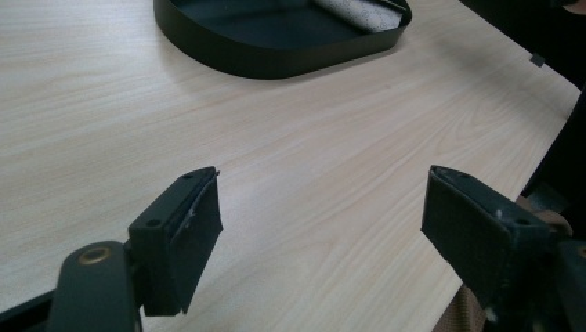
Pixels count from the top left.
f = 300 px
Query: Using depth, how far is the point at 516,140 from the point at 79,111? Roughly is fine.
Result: 388 mm
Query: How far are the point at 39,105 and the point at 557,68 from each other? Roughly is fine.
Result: 680 mm
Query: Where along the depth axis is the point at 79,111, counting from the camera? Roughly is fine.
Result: 172 mm
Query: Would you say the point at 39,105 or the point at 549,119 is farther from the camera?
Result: the point at 549,119
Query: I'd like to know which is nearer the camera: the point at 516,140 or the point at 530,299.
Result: the point at 530,299
